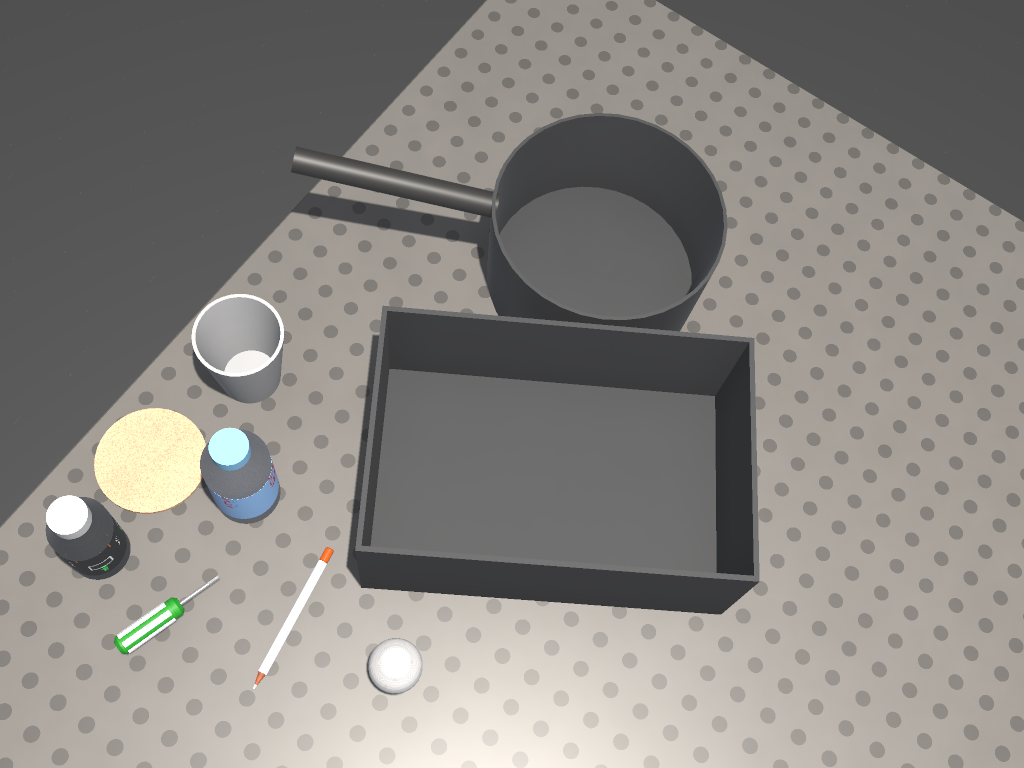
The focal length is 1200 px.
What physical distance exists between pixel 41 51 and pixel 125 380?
0.670 meters

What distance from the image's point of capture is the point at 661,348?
98.8 centimetres

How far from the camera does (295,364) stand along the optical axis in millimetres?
1058

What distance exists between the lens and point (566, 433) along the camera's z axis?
3.446ft

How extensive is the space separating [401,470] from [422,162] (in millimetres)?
311

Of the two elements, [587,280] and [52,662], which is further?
[587,280]

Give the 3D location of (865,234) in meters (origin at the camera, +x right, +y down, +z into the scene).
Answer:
(0.340, -0.144, 1.156)

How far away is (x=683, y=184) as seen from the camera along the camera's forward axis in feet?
3.537

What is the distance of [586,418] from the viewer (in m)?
1.057

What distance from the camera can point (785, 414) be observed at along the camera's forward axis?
1077 millimetres

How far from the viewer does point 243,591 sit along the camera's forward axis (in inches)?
38.53

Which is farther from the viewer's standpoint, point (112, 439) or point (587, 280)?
point (587, 280)

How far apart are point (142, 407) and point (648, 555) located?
0.451 metres

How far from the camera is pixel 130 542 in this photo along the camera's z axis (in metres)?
0.987

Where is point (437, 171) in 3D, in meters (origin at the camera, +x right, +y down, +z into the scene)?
(-0.071, -0.203, 1.145)

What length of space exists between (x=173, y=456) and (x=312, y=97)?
128.6 cm

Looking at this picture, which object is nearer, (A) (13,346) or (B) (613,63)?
(B) (613,63)
